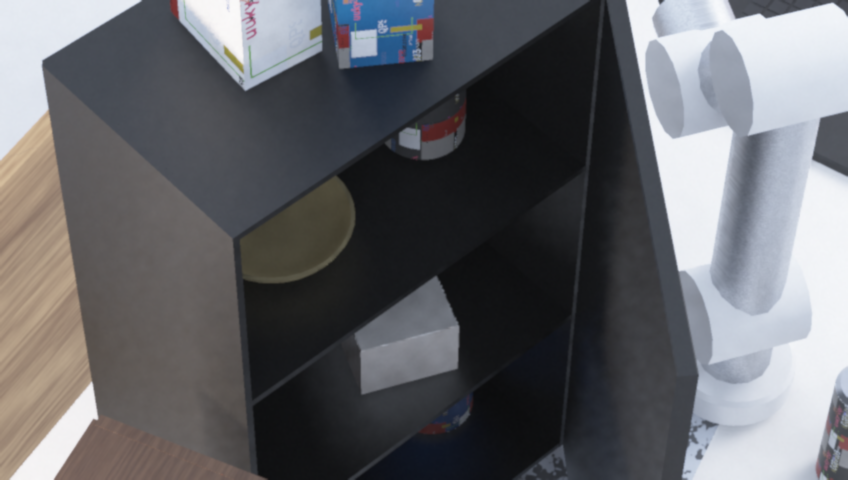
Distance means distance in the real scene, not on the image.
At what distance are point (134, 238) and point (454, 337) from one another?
332 millimetres

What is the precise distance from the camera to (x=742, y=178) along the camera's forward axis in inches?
78.63

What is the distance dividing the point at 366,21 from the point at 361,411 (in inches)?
16.55

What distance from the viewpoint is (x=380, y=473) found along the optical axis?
2.172 m

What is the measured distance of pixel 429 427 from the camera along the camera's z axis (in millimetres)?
2185

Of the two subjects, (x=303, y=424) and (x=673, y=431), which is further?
(x=303, y=424)

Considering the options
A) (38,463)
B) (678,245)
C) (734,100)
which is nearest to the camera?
(734,100)

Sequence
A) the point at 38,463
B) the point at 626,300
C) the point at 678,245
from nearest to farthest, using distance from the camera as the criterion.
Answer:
the point at 626,300 < the point at 38,463 < the point at 678,245

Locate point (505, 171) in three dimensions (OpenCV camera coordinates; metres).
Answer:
(0.062, -0.052, 1.899)

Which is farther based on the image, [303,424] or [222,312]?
[303,424]

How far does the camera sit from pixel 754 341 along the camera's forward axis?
84.08 inches

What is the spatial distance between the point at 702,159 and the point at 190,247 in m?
0.857

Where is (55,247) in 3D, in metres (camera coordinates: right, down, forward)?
(-0.355, 0.007, 2.386)

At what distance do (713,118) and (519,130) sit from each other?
0.195 m

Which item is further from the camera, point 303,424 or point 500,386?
point 500,386

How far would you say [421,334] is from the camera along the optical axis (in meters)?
1.961

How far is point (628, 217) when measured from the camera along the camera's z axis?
1.713 meters

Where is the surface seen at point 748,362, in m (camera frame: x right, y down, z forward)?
(0.285, 0.108, 2.178)

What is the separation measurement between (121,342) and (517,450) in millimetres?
446

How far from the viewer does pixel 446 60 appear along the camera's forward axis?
171.4 centimetres

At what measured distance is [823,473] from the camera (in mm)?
2159

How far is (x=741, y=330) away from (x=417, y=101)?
54.2cm

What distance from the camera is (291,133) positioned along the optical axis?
5.481 ft
